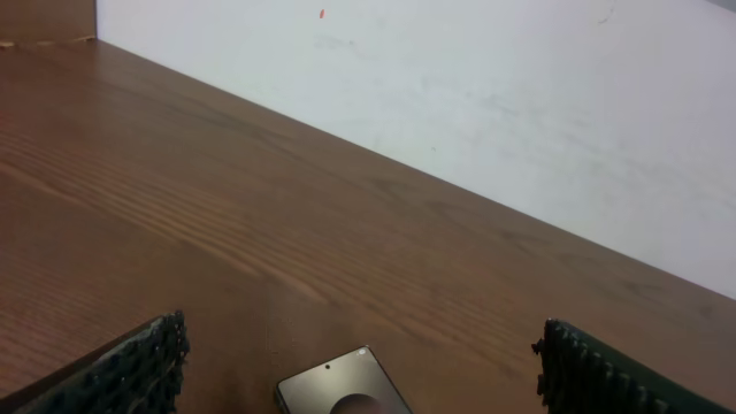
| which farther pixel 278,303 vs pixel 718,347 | pixel 718,347 |
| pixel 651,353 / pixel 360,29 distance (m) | 0.560 |
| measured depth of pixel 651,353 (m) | 0.428 |
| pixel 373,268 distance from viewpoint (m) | 0.379 |
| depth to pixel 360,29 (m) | 0.544 |
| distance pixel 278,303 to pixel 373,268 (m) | 0.110 |
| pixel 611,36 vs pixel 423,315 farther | pixel 611,36 |
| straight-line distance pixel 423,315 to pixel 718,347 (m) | 0.447 |
